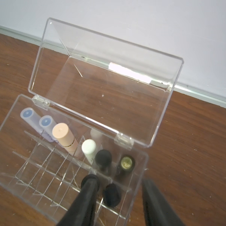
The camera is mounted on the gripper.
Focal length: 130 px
Edge to edge, the glossy black lipstick tube near 112,196 spans 2.1 cm.
